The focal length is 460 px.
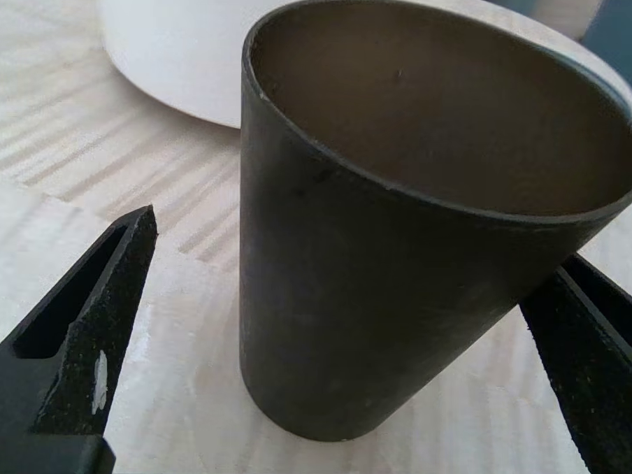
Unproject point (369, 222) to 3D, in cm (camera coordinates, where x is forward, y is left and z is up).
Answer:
(8.9, -1.0, 0.3)

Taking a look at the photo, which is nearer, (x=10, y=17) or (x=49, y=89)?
(x=49, y=89)

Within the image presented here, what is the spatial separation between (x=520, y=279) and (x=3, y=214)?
0.728 feet

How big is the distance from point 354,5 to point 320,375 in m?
0.110

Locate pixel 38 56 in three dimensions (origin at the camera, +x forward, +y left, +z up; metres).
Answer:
(0.310, 0.197, 0.128)

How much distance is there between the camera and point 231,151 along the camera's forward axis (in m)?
0.271

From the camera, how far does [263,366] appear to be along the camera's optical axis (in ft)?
0.464

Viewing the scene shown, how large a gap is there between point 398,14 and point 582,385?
0.118m

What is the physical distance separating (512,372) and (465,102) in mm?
119

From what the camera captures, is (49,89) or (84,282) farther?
(49,89)

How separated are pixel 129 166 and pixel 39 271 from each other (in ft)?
0.263

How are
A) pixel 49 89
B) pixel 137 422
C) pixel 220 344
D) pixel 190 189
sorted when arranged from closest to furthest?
pixel 137 422
pixel 220 344
pixel 190 189
pixel 49 89

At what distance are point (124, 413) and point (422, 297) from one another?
0.394ft

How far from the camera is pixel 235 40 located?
8.59 inches

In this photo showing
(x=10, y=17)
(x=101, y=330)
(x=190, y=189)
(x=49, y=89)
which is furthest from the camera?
(x=10, y=17)

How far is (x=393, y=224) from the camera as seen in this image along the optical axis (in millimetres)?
87

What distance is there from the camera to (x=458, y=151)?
0.159 metres

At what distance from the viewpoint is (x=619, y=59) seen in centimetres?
84.9

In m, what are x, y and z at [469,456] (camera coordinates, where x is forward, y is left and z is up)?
(0.173, -0.057, -0.082)

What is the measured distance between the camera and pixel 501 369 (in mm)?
201

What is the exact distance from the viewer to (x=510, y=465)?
0.568 feet

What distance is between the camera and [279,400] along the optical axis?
0.147 m
